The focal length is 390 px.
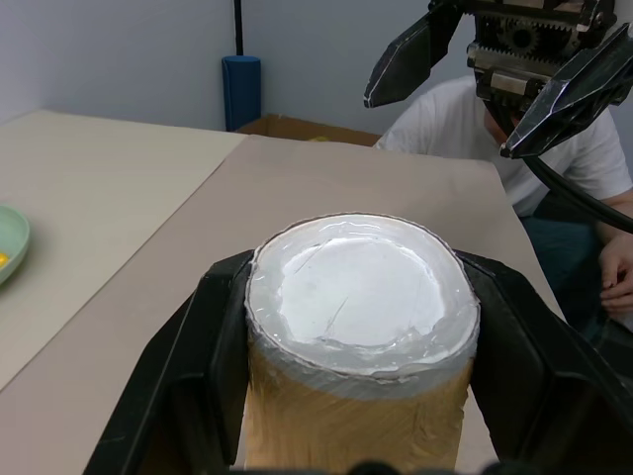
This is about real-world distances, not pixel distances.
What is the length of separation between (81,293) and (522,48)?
0.35 m

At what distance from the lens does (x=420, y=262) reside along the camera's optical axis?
0.09 m

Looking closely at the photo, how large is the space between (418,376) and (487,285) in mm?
25

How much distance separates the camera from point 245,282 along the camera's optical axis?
8.4cm

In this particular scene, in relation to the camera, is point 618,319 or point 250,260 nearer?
point 250,260

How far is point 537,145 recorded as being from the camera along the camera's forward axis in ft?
0.42

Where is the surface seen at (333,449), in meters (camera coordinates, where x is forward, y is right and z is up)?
(0.072, 0.003, -0.039)

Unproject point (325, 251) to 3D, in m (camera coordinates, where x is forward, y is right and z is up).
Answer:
(0.089, 0.002, -0.003)

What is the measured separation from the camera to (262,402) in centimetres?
7.8

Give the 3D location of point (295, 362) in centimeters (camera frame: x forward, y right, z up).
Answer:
(6.6, -0.3, -2.1)

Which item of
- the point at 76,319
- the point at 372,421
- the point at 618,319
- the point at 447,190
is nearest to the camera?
the point at 372,421

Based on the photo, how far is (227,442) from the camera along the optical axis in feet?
0.22

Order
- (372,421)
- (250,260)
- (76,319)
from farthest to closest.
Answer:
(76,319), (250,260), (372,421)

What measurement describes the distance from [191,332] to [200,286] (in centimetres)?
1.3

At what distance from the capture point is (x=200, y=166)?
0.54 meters

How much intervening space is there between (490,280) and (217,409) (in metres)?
0.06

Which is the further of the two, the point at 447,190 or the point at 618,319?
the point at 618,319

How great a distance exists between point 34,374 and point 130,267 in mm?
118

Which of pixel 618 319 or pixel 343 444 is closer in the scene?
pixel 343 444

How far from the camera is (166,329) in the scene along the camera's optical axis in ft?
0.23

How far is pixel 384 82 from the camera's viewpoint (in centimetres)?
17.0

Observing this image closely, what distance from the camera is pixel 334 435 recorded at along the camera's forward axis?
0.07 metres
